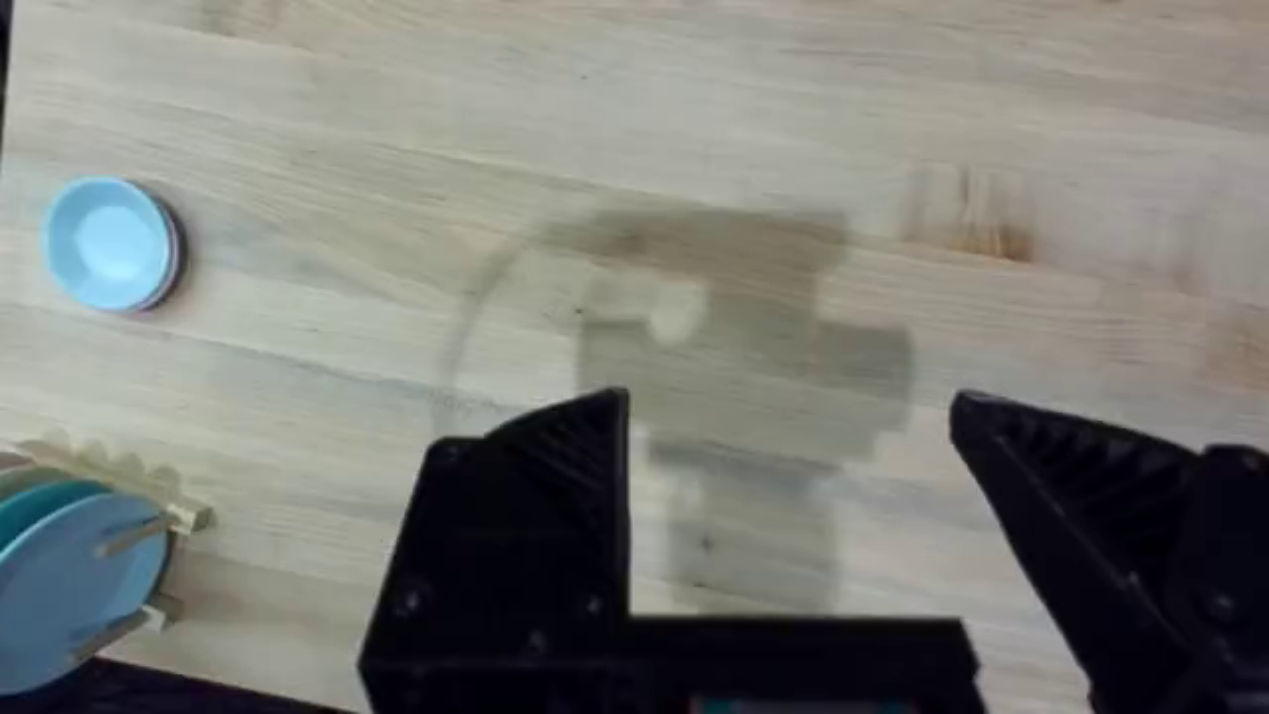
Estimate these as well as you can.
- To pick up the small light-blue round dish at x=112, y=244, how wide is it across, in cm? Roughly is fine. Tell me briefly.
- To fit around the small light-blue round dish at x=112, y=244, the fingers should spread 9 cm.
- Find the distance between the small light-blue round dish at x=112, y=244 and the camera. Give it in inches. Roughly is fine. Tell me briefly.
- The small light-blue round dish at x=112, y=244 lies at roughly 18 in from the camera.
